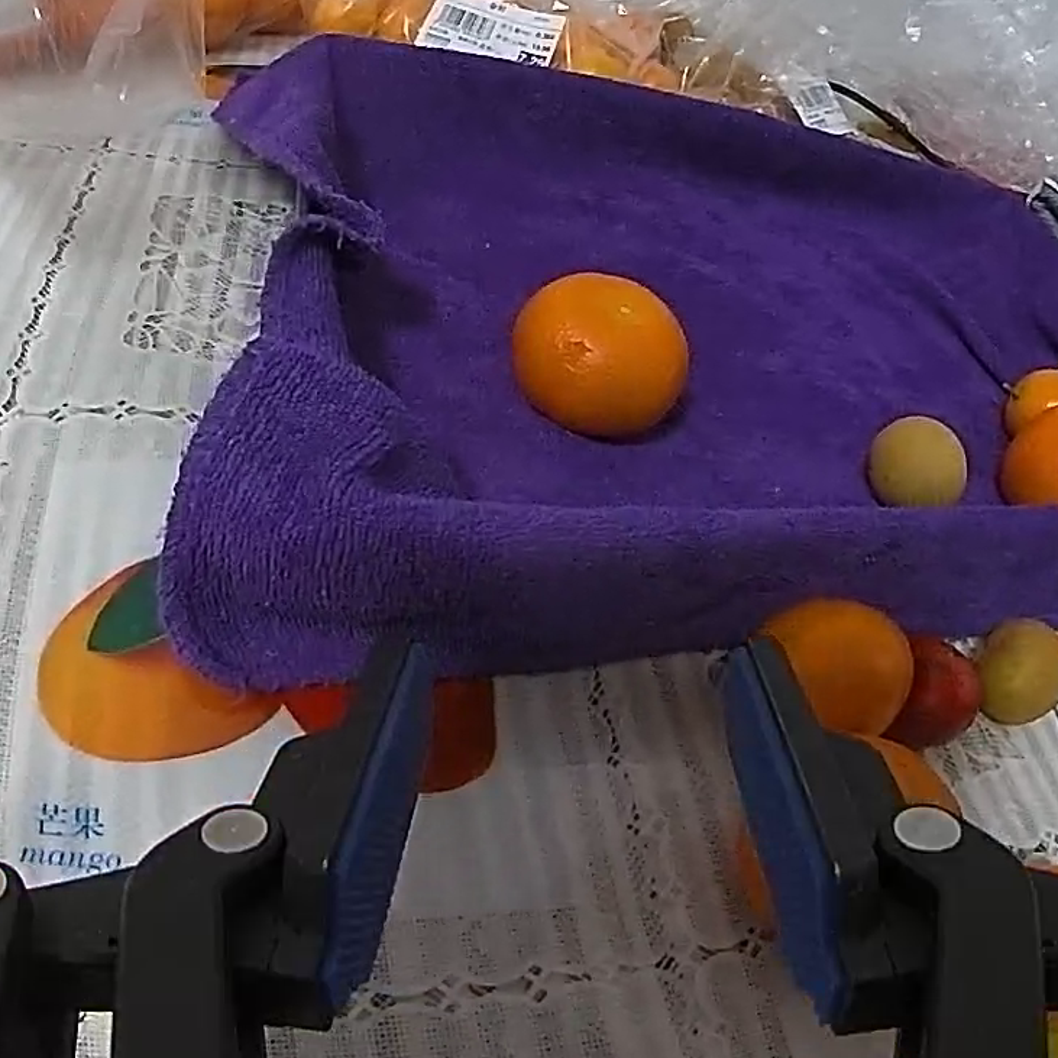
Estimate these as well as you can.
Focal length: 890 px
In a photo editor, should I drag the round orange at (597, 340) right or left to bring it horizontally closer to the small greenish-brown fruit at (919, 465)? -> right
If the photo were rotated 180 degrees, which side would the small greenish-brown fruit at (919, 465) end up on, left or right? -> left
